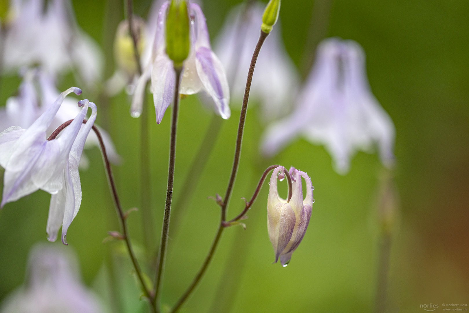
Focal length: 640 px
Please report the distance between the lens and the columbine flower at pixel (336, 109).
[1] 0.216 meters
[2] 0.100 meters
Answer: 1
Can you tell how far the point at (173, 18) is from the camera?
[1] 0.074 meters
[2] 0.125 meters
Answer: 2
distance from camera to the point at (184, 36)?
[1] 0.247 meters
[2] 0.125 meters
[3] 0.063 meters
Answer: 2
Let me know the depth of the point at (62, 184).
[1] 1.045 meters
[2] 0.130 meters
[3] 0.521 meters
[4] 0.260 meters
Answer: 2
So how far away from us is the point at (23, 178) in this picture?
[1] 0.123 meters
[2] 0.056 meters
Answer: 1
